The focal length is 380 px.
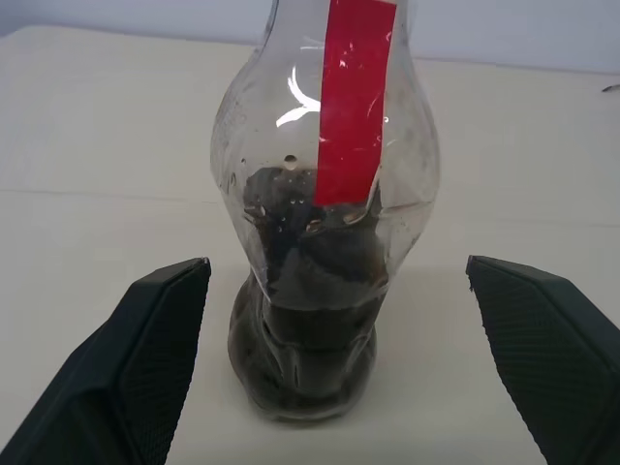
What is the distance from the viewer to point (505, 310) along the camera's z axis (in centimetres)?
8.4

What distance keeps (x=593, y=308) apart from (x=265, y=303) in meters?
0.072

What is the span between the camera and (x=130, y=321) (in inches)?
2.60

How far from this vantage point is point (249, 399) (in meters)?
0.146

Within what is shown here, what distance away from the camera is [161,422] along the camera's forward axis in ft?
0.224

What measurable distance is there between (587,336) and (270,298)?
66 millimetres

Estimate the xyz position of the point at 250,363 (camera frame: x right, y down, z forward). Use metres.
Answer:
(-0.021, 0.046, 0.138)

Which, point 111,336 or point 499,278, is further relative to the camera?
point 499,278

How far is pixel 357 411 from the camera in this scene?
146 millimetres

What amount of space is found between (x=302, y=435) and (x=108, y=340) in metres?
0.100

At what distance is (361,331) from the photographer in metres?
0.115

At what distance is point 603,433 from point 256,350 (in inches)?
3.98

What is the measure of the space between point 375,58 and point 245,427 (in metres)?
0.128

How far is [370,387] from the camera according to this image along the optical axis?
0.149 m

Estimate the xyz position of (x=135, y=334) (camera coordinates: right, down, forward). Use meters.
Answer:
(-0.029, 0.017, 0.063)

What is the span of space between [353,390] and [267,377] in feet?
0.106

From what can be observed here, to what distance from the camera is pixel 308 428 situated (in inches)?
5.56

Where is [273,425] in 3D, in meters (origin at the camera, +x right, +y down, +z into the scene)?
(-0.013, 0.070, 0.140)

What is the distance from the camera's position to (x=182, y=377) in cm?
7.9
